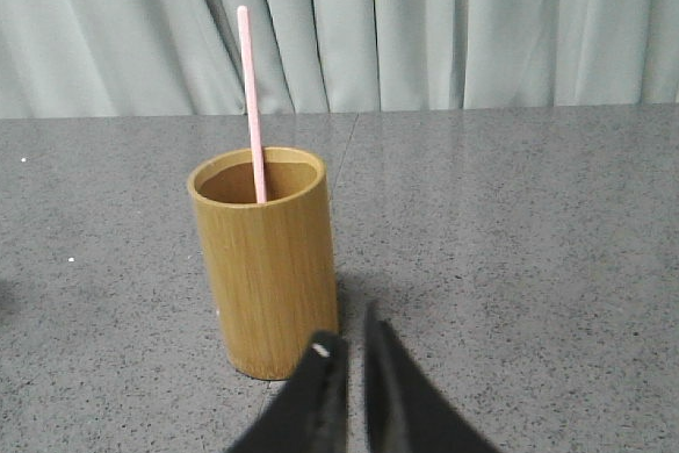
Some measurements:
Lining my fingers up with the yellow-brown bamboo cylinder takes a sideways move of 4.6 centimeters left.
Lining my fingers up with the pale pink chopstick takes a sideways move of 6.1 centimeters left.
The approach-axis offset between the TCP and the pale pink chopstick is 24.9 centimeters.
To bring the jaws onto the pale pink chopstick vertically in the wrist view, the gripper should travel 5.9 centimeters up.
